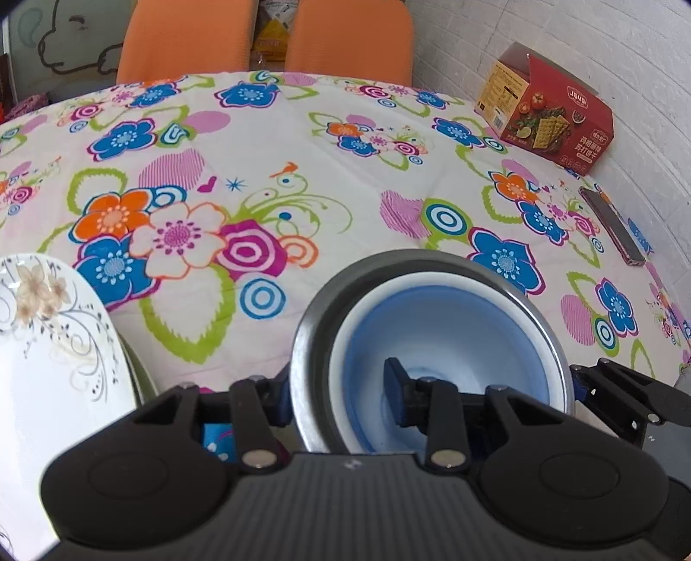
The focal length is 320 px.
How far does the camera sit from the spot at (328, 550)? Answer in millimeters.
36
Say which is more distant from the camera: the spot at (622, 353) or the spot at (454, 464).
spot at (622, 353)
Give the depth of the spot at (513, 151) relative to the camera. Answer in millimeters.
431
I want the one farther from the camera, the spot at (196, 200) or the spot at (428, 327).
spot at (196, 200)
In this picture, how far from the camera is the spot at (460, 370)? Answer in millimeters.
162
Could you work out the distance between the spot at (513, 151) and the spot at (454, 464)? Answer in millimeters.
503
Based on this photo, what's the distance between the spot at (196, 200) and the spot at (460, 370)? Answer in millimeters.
217
